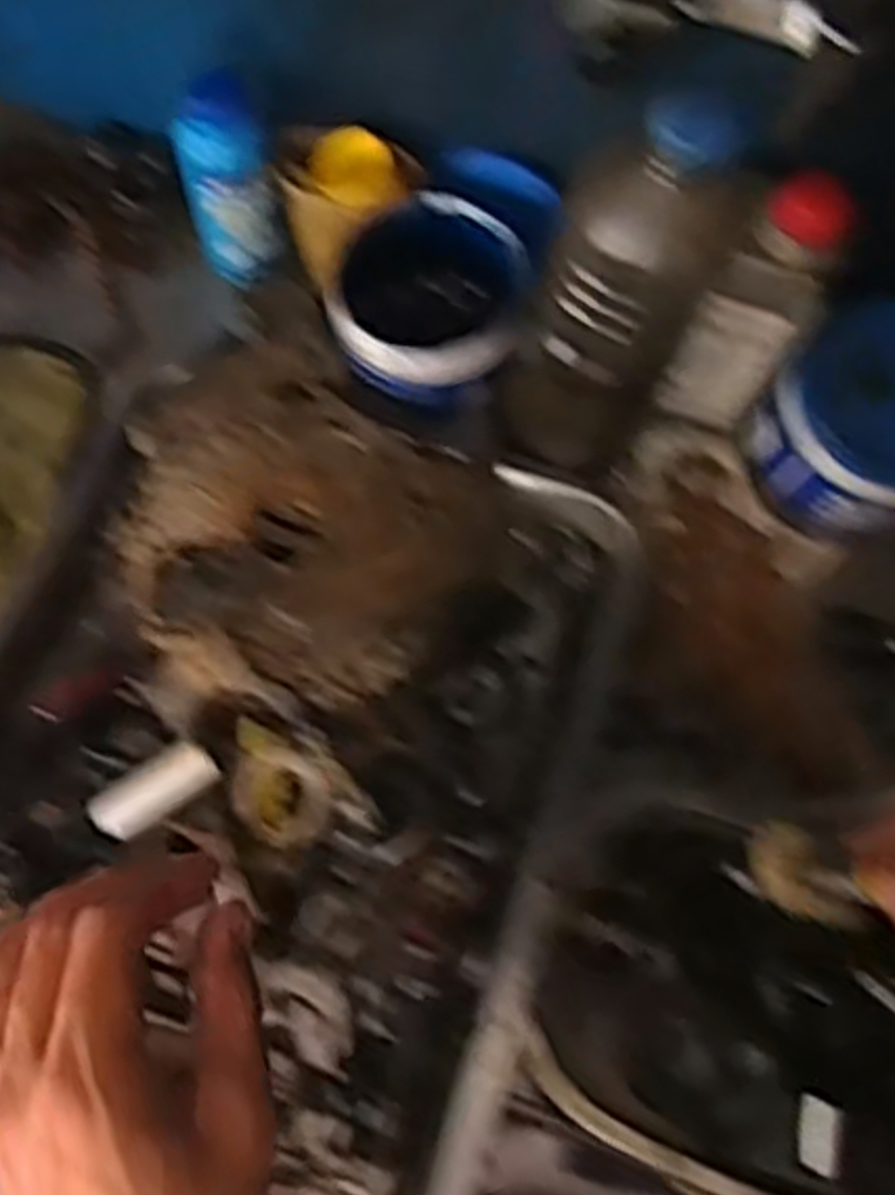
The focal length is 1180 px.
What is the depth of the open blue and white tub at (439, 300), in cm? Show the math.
Endpoints: (431, 191), (431, 410)
Real size ≈ 12.2 cm
Size in pixels = 410 - 191 = 219 px
Depth = focal length * real size / size in pixels = 1180 * 12.2 / 219 = 65.7 cm
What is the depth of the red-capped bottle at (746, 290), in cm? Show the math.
Endpoints: (838, 179), (684, 423)
Real size ≈ 14.8 cm
Size in pixels = sqrt((838 - 684)^2 + (423 - 179)^2) = 289 px
Depth = focal length * real size / size in pixels = 1180 * 14.8 / 289 = 60.4 cm
